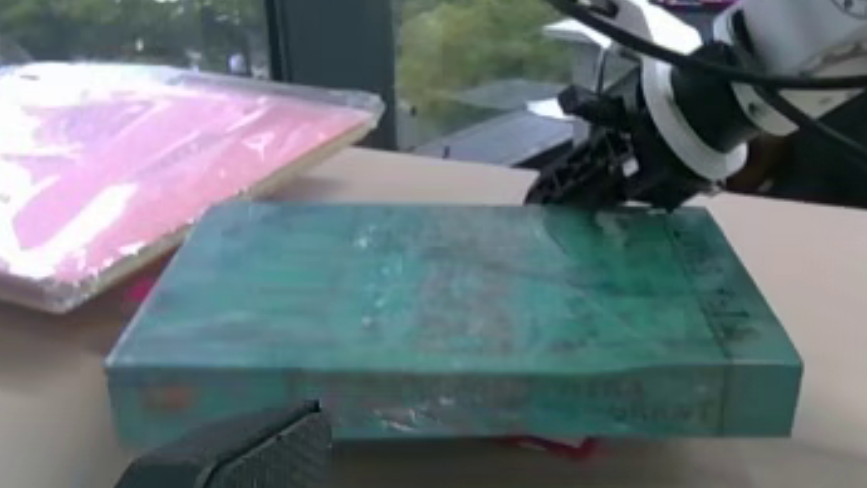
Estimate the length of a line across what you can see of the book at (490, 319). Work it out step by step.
Physical size ≈ 24.2 cm
Edges: (128, 326), (774, 315)
Apparent size = √((774 − 128)² + (326 − 315)²) = 646 px
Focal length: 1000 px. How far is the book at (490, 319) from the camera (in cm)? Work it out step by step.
Depth = focal length × physical size / apparent size = 1000 × 24.2 / 646 = 37.5 cm
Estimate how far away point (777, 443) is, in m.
0.404
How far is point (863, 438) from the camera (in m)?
0.409
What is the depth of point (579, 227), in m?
0.466
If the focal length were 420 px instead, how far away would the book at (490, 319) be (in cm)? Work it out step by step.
Depth = focal length × physical size / apparent size = 420 × 24.2 / 646 = 15.7 cm
